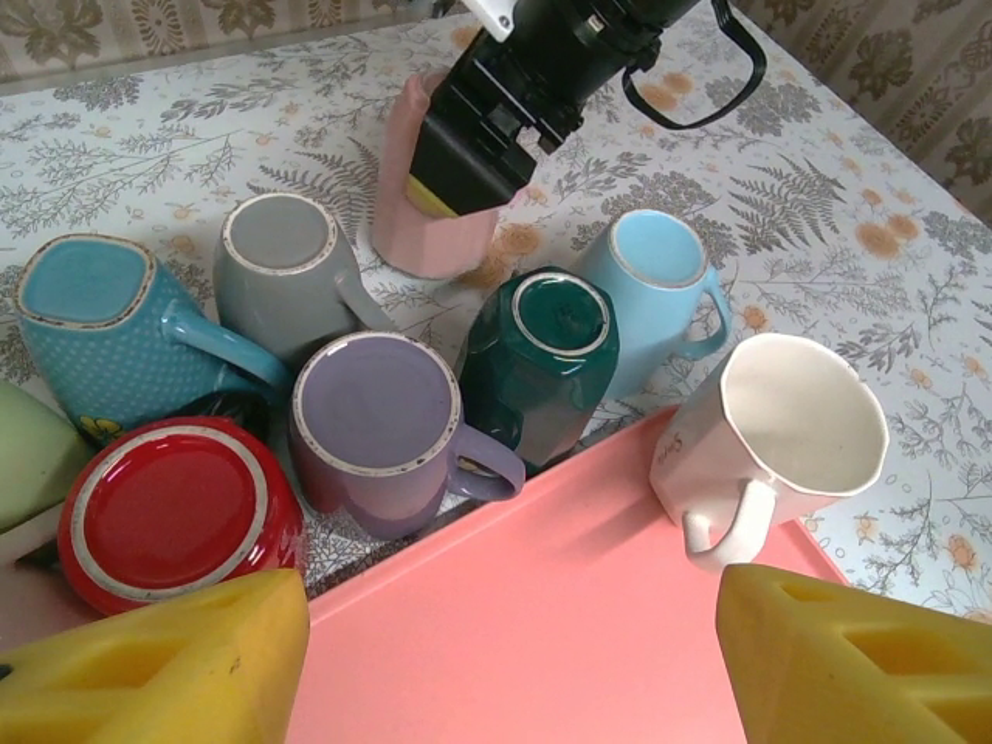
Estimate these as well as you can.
How far is the inverted dark green mug at (543, 349) displaced sideways from the gripper fingers?
right by 1.6 centimeters
How far is the flat salmon-pink tray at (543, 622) displaced sideways from the gripper fingers?
right by 2.0 centimeters
How far is the inverted light blue mug at (665, 279) displaced sideways from the gripper fingers?
right by 8.3 centimeters
How far is the upright cream mug at (783, 427) displaced sideways from the gripper fingers?
right by 15.0 centimeters
How far is the inverted grey mug at (281, 256) displaced sideways from the gripper fingers?
left by 10.5 centimeters
How far is the pink faceted ceramic mug at (406, 203) displaced sideways from the gripper fingers?
left by 5.8 centimeters
